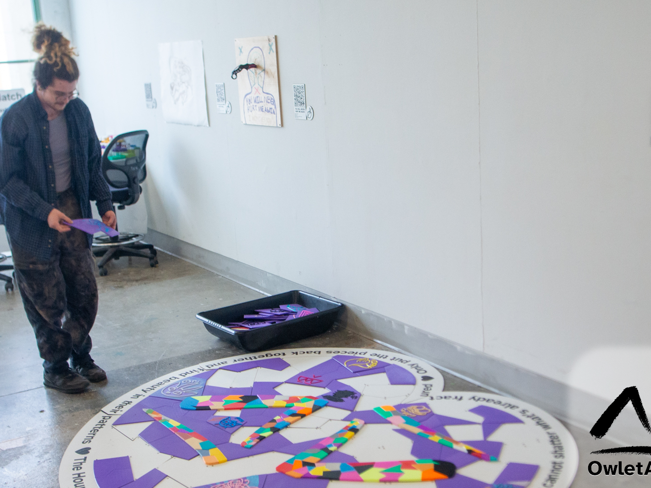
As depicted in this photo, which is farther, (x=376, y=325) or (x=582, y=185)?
(x=376, y=325)

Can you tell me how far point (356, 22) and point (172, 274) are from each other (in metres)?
2.76

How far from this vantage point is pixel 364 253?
405cm

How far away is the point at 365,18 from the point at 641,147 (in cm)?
165

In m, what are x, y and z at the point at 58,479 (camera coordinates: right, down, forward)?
(-1.00, 0.89, 2.75)

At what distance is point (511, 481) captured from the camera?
99.5 inches

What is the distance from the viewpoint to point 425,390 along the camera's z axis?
3321 mm

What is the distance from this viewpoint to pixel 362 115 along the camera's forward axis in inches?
152

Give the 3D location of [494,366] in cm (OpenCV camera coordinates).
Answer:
(76, 55, 331)

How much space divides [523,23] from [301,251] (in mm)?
2161

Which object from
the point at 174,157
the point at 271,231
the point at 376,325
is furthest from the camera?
the point at 174,157

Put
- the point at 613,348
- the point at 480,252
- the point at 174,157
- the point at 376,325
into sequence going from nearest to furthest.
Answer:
the point at 613,348, the point at 480,252, the point at 376,325, the point at 174,157

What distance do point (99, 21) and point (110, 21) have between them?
298mm

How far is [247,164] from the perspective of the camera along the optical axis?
5.01 m

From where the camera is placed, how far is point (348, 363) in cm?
370

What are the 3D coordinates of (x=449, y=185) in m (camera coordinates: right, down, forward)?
(0.57, -0.27, 3.37)

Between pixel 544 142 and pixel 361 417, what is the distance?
134 centimetres

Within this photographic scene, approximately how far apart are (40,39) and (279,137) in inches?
66.9

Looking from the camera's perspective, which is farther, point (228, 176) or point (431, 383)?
point (228, 176)

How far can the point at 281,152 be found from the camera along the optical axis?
4.59 meters

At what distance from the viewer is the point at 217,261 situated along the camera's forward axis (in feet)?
18.5

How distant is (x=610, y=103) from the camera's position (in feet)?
8.60

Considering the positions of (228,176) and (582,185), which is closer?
(582,185)
